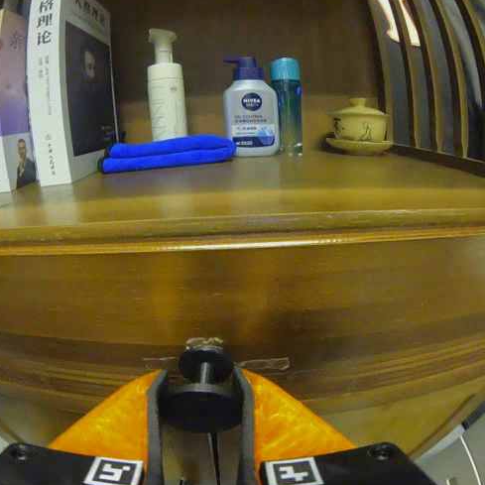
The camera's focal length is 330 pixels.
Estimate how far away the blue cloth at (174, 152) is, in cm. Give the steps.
True span ≈ 13.4 cm
Edge pixels: (104, 159), (236, 146)
Span in the image = √((236 − 104)² + (159 − 146)²) = 133 px
Depth = focal length × true span ÷ span in the image = 330 × 13.4 ÷ 133 = 33.2 cm
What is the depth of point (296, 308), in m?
0.142
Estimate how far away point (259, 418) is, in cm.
10.0
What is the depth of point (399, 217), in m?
0.132
